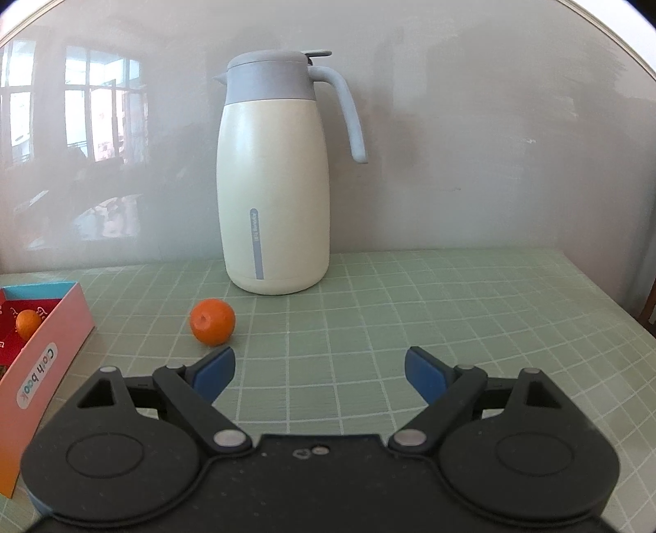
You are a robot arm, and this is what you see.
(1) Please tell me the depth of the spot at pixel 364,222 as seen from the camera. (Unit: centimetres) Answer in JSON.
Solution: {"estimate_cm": 44.4}
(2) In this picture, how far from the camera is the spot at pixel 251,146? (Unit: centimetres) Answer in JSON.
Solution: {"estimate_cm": 27.2}
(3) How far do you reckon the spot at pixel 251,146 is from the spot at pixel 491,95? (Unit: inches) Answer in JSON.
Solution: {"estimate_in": 14.7}
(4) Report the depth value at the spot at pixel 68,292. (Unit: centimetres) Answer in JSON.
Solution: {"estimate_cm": 23.3}
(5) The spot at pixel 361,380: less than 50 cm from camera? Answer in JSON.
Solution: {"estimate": true}
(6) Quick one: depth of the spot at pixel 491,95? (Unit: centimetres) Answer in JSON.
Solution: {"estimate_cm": 35.5}
